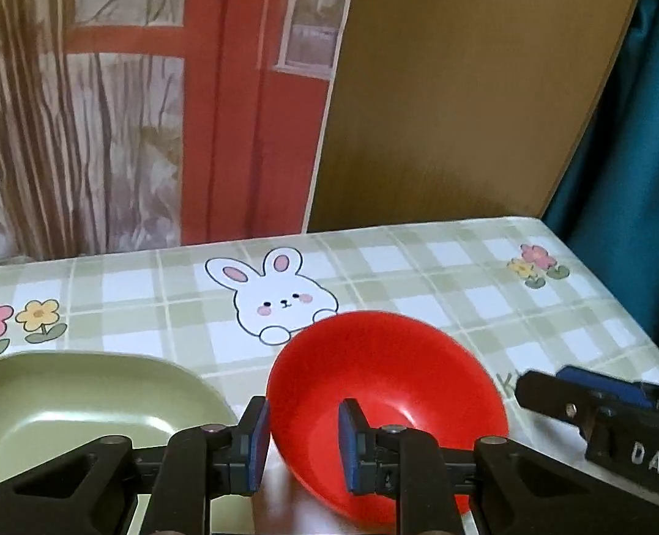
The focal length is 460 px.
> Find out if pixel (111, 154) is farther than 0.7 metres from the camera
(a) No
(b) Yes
(a) No
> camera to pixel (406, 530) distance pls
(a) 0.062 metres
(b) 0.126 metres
(a) 0.062 metres
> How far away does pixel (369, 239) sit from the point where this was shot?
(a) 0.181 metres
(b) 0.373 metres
(b) 0.373 metres
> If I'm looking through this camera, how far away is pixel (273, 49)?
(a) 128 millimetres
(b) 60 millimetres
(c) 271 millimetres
(c) 271 millimetres
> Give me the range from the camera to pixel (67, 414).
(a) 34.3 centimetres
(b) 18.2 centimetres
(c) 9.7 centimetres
(b) 18.2 centimetres
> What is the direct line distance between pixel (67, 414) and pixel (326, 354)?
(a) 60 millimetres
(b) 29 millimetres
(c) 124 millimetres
(c) 124 millimetres
